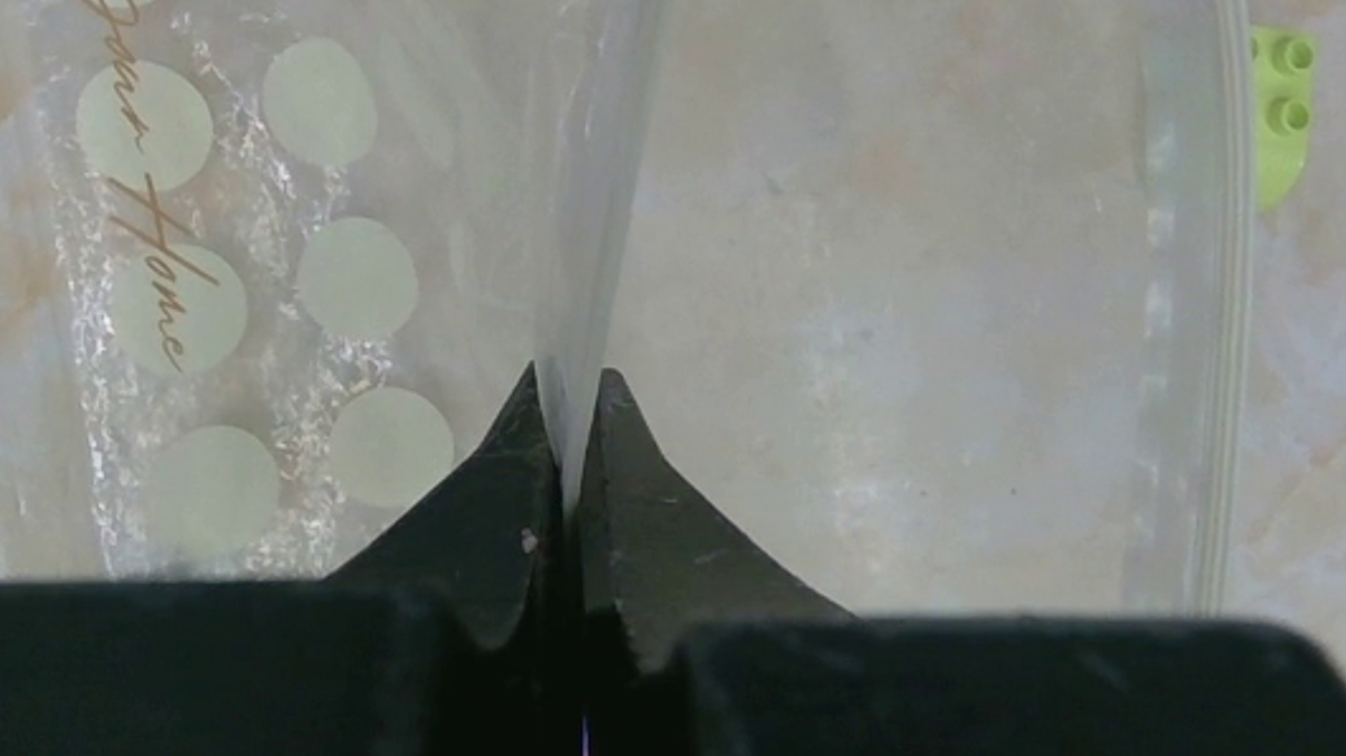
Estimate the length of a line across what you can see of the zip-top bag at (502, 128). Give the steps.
Physical size ≈ 32.2 cm
Opposite edges: (11, 128), (1253, 128)
Size in pixels = 1253 - 11 = 1242 px
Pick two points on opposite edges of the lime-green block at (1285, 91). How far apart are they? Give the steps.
Physical size ≈ 4.4 cm
Opposite edges: (1285, 29), (1285, 196)
Size in pixels = 196 - 29 = 167 px
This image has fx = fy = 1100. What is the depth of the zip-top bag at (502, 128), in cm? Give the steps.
Distance = focal length * physical size / size in pixels = 1100 * 32.2 / 1242 = 28.5 cm
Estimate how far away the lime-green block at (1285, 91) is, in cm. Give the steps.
Distance = focal length * physical size / size in pixels = 1100 * 4.4 / 167 = 29.0 cm
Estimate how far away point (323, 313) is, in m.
0.268
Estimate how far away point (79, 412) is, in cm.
25.9
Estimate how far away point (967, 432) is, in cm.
29.3
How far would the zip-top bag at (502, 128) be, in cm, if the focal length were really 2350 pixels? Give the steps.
Distance = focal length * physical size / size in pixels = 2350 * 32.2 / 1242 = 60.9 cm
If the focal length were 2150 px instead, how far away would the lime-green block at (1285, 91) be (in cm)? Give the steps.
Distance = focal length * physical size / size in pixels = 2150 * 4.4 / 167 = 56.6 cm
